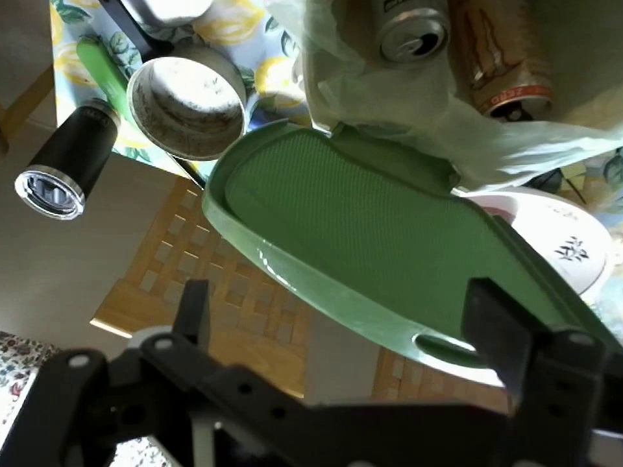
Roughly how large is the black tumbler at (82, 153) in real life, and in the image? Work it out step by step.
Physical span ≈ 18.7 cm
Edge pixels: (37, 210), (115, 113)
Span in pixels = sqrt((115 - 37)^2 + (210 - 113)^2) = 124 px
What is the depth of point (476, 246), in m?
0.36
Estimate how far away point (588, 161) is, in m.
0.62
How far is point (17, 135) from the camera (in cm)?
161.4
